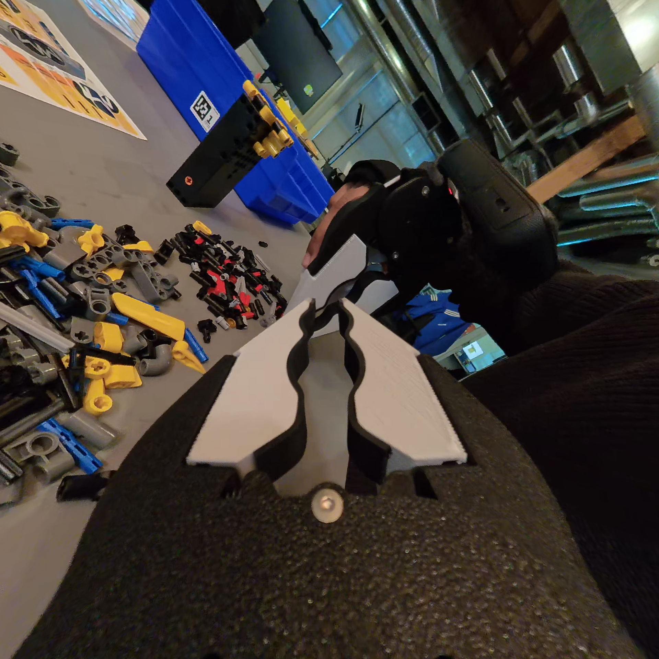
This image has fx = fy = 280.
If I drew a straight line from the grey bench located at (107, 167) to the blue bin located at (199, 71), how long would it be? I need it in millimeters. roughly 272mm
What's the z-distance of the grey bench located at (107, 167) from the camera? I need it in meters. roughly 0.200m
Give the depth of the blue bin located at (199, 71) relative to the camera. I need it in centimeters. roughly 36.1cm
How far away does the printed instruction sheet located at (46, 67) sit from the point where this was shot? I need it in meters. roughly 0.207m
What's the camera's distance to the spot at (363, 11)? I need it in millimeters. roughly 4567mm
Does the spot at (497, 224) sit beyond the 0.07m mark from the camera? yep
